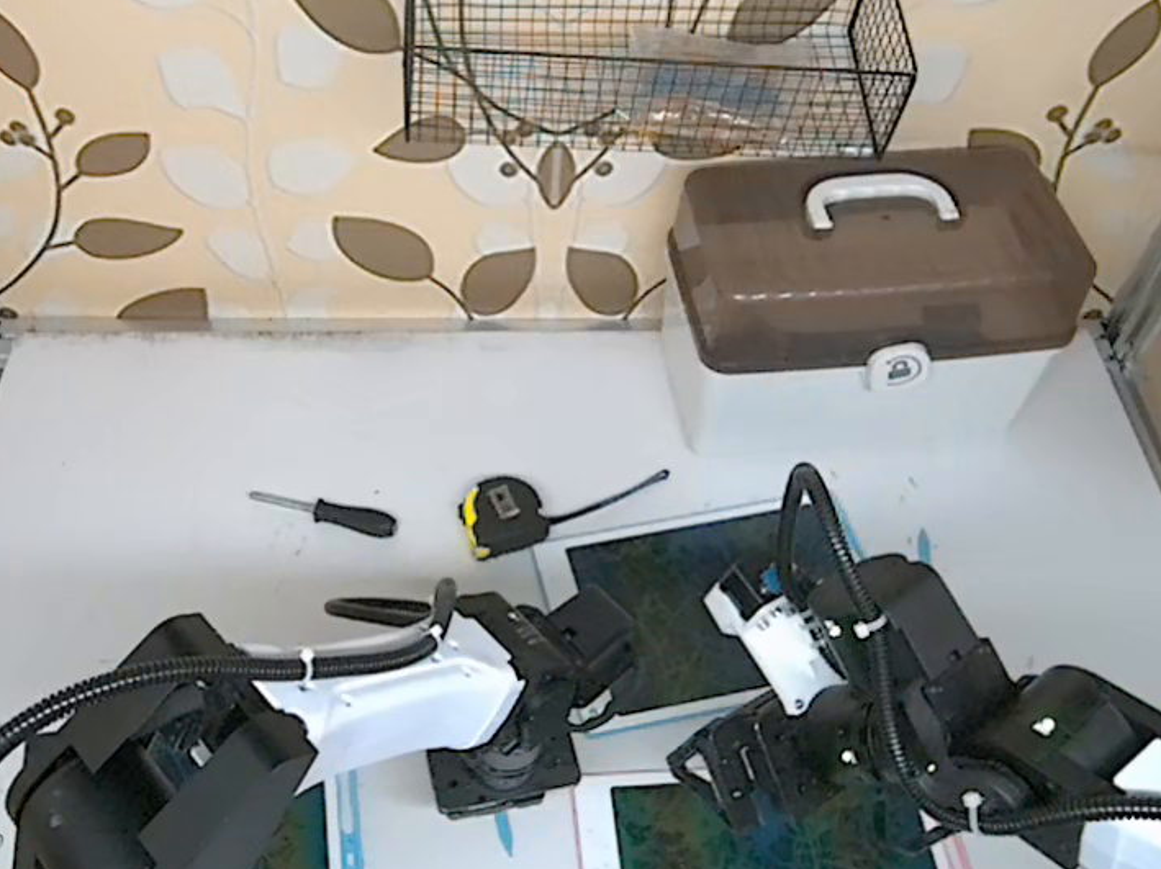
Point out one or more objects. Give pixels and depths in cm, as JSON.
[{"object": "black yellow tape measure", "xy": [501, 513], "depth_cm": 104.8}, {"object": "brown lid storage box", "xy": [816, 318], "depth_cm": 109.2}, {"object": "black handled screwdriver", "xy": [377, 524], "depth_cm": 106.1}]
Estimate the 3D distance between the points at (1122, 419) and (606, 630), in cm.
69.1
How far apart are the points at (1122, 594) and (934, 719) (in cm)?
54.6
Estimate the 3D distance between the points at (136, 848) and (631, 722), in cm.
53.4
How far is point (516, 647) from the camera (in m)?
0.676
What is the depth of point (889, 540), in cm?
106.7
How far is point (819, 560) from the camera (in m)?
1.056
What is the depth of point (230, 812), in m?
0.487
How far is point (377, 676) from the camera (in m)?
0.580
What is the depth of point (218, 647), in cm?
53.2
